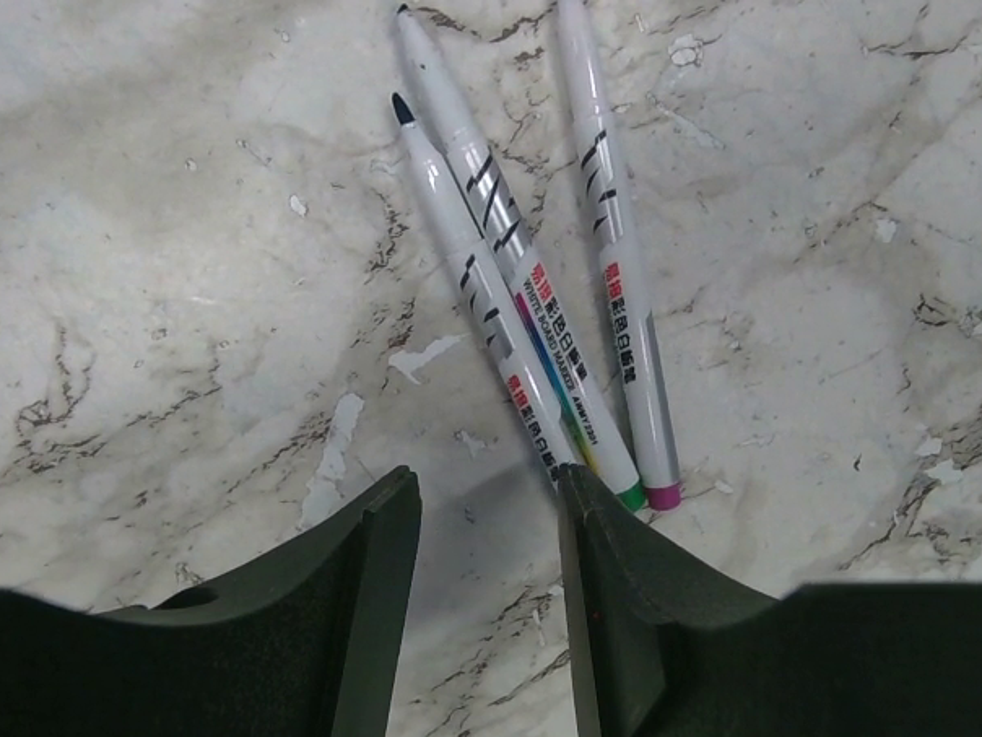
Prompt: If you kept only the pixel columns with index above width / 2, would the magenta cap at (662, 497) still be visible?
Response: yes

Prompt: Suppose the picture were reflected as in a mirror. Where would the magenta cap at (662, 497) sit relative to the gripper, right or left?
Response: left

